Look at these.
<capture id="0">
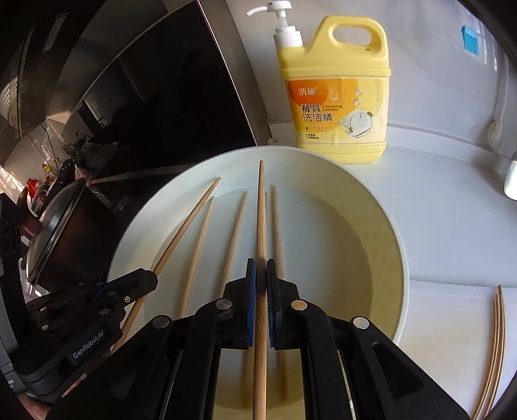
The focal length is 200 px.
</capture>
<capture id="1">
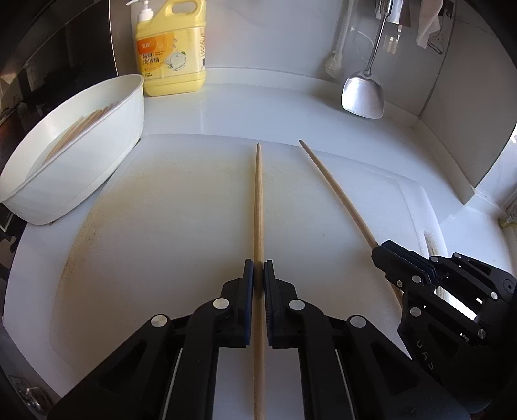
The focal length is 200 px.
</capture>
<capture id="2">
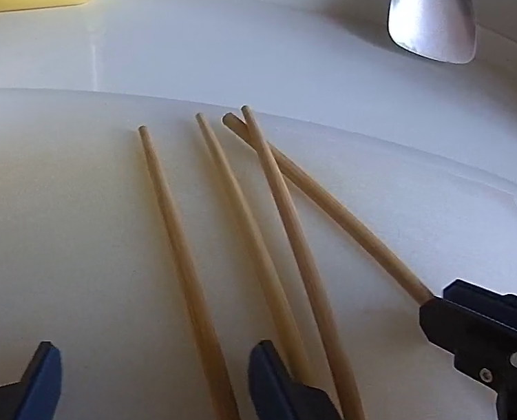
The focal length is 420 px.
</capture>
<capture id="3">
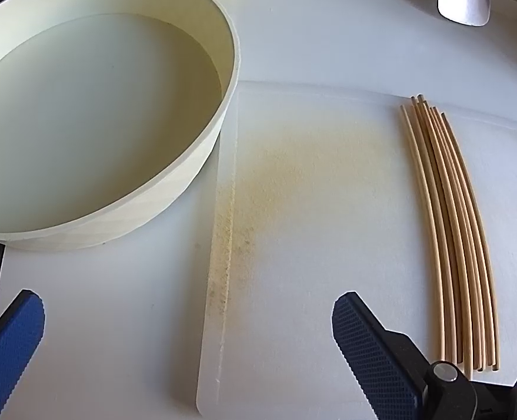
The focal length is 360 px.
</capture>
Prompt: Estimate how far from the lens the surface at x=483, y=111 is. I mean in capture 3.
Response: 346mm

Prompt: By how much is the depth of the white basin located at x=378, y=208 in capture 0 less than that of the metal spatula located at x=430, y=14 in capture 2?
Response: 205mm

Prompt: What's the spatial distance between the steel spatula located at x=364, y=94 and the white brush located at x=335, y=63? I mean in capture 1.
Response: 94mm

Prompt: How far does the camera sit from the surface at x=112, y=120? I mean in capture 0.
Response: 326mm

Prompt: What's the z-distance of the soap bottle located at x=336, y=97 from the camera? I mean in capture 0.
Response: 189mm

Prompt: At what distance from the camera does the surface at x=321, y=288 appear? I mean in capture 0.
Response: 167mm

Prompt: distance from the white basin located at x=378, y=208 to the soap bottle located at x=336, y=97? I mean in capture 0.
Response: 145mm

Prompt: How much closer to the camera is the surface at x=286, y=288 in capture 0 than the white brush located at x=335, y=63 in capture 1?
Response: 207mm

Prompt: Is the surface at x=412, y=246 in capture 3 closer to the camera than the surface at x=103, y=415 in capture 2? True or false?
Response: False

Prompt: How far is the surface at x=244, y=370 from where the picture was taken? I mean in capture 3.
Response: 218mm

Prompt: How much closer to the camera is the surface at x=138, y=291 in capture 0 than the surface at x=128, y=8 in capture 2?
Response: 221mm

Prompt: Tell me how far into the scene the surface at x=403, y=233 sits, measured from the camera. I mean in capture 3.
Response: 265mm

